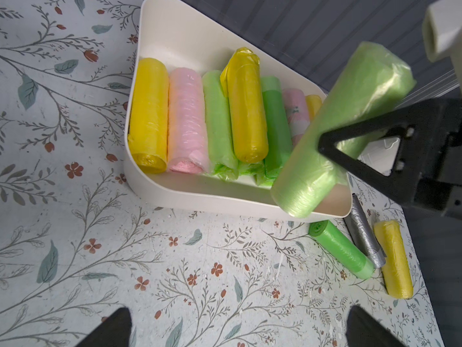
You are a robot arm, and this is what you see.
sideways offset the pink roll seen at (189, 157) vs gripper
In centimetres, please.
Left 5.6 centimeters.
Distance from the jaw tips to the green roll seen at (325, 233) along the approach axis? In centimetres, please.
About 24.8 centimeters.
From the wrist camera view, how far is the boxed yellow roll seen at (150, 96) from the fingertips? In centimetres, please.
About 24.6 centimeters.
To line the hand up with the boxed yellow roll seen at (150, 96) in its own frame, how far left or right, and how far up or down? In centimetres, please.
Left 10.1 centimeters; up 6.8 centimeters.
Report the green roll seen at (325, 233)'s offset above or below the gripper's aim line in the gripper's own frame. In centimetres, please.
Down 13.9 centimeters.
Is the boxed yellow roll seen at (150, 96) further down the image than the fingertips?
No.
